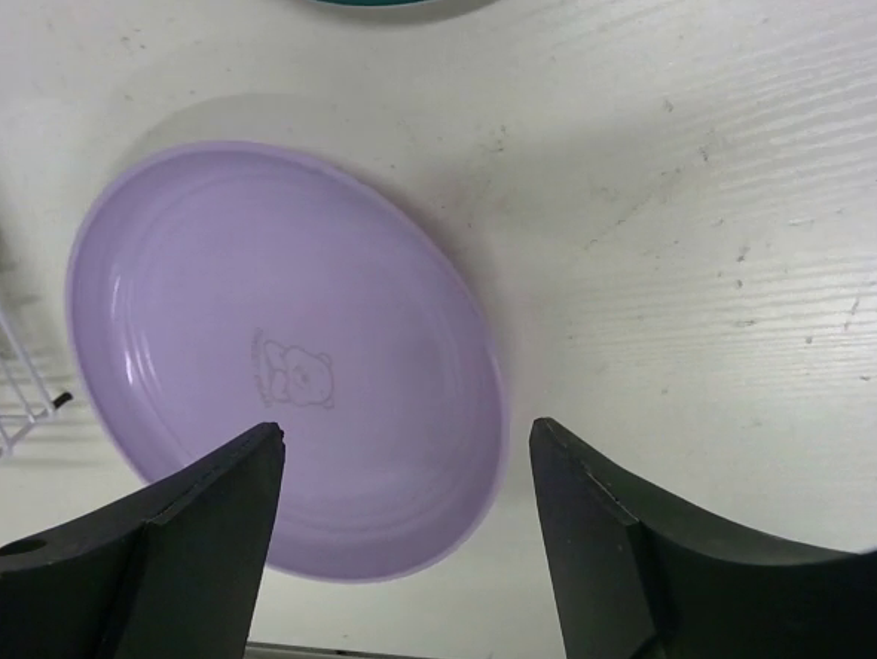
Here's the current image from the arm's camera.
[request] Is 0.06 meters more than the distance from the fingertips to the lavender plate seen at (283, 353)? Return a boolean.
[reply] False
